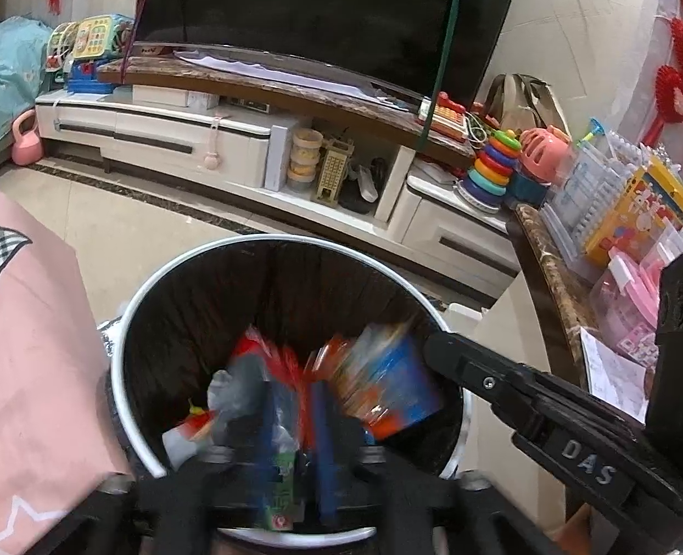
Input: Give me the depth of point (347, 152). Measure in inches.
Output: 37.6 inches
Input: Depth of point (33, 441) from the viewer? Measure in inches.
Output: 4.2 inches
Input: Please determine how far apart point (318, 158) and point (536, 164) are. Measure in inches.
Output: 25.2 inches
Input: Which is nearer to the camera, would you say: point (318, 350) or point (117, 78)?
Output: point (318, 350)
Input: Between point (318, 158) and point (502, 393), which is nearer the lens?
Output: point (502, 393)
Input: Distance, point (33, 441) to point (318, 350)? Measure in inches.
Output: 8.9 inches
Input: Tell me the distance from the viewpoint to point (536, 164). Measure in inches.
Output: 30.7 inches
